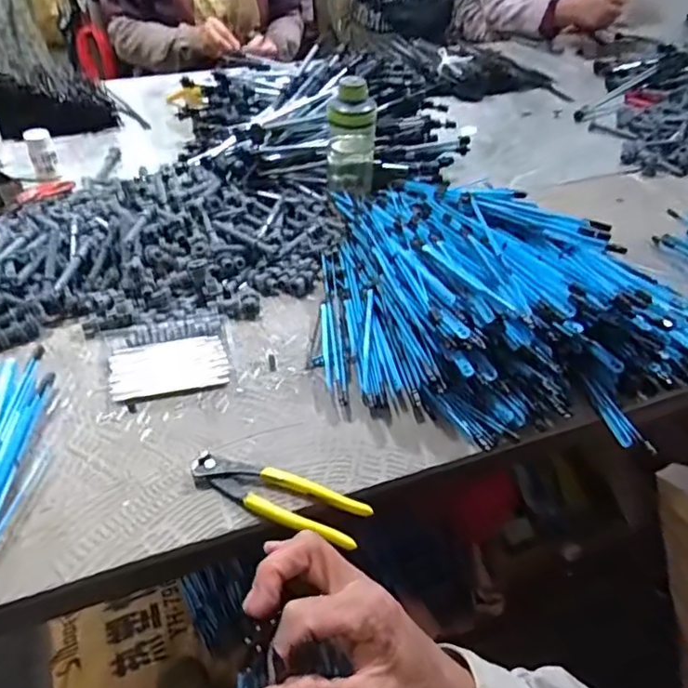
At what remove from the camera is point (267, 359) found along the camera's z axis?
66.2cm

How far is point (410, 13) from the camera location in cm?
195.5

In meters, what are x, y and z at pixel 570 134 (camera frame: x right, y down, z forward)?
(0.425, -0.389, 1.132)

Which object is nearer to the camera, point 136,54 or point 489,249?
point 489,249

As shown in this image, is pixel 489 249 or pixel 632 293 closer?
pixel 632 293

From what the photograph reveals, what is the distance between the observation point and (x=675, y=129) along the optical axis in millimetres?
1042

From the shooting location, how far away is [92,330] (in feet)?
2.238

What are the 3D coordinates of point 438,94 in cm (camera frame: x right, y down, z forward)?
(19.7, -51.4, 126.3)

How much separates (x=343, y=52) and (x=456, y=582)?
36.75 inches

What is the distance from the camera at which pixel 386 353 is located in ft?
2.082

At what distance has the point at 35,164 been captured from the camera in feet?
3.119

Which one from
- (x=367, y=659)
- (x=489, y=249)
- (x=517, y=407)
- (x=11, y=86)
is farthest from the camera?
(x=11, y=86)

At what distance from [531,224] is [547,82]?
0.754m

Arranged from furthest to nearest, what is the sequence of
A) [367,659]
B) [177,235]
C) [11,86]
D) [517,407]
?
[11,86], [177,235], [517,407], [367,659]

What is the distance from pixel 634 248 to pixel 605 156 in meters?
0.274

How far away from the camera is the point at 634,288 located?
0.590 metres

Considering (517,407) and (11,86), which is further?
(11,86)

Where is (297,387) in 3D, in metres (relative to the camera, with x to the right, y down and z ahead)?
(-0.050, 0.048, 0.632)

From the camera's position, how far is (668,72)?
120.6 centimetres

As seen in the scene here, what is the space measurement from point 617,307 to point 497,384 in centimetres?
13.9

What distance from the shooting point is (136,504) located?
51.3 cm

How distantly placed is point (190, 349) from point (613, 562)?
940 mm

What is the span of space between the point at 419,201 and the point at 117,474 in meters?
0.470
